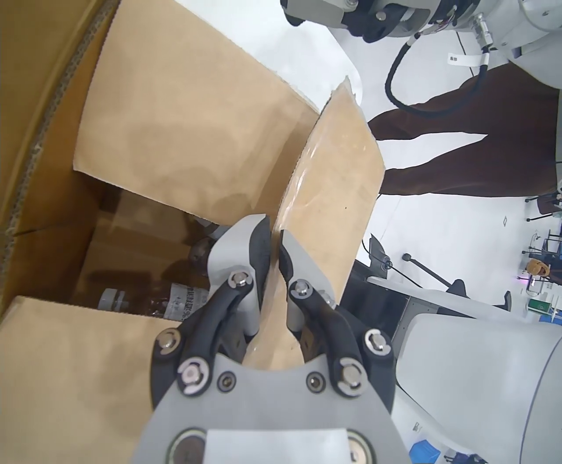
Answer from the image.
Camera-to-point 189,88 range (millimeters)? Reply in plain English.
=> Maybe 147 millimeters.
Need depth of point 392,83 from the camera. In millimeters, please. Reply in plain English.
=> Close to 1214 millimeters.
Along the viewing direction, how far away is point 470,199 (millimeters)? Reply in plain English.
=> The camera is 1952 millimeters from point 470,199.
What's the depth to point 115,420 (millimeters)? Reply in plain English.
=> Somewhere near 128 millimeters.
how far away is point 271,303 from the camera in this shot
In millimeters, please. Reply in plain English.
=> It's roughly 136 millimeters from the lens.
